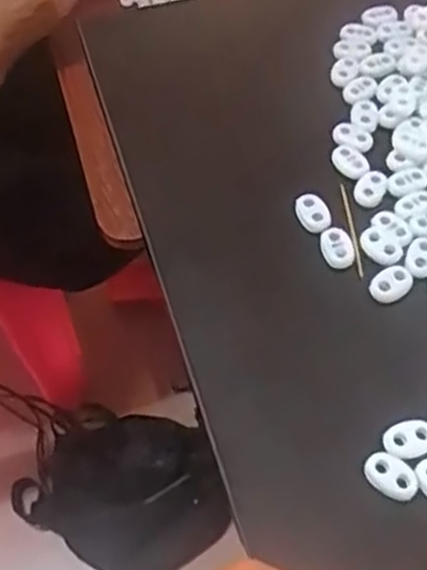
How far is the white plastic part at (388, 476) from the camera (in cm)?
30.9
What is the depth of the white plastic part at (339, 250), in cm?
37.0
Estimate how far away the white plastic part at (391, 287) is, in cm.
36.1
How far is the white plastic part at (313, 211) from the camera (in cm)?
38.1
